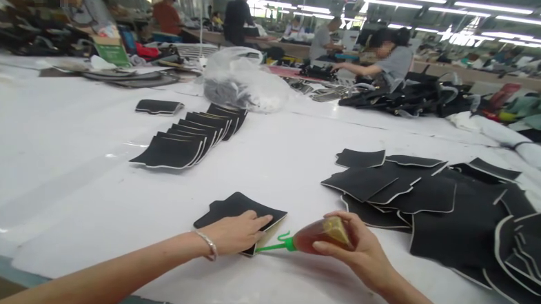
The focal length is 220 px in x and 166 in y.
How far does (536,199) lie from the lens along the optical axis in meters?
0.528

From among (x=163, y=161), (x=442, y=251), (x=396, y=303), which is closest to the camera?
(x=396, y=303)

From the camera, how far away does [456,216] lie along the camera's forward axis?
1.184ft

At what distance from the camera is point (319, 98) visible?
4.045 feet

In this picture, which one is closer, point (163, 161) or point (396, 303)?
point (396, 303)

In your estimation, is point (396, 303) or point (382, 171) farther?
point (382, 171)

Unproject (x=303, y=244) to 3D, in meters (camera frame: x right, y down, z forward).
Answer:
(0.044, 0.163, 0.258)

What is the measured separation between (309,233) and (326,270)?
0.346 feet

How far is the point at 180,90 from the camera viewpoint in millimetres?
1066

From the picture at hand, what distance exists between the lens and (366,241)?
0.249 metres

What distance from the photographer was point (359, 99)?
109.2 centimetres

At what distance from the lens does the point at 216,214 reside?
35.4cm

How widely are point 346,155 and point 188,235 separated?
0.513 metres

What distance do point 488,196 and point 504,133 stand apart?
0.758 meters

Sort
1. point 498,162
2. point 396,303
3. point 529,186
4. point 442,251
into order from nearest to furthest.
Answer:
point 396,303 → point 442,251 → point 529,186 → point 498,162

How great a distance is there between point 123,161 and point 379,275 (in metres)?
0.563

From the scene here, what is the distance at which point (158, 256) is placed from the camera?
201mm

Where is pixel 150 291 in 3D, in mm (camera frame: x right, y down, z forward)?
(-155, 234, 237)

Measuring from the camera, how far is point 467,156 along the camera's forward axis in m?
0.729

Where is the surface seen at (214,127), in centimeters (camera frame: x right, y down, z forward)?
(-15.3, -8.4, 62.7)

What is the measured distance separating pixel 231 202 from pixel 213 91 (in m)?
0.698

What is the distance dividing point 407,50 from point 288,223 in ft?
6.245
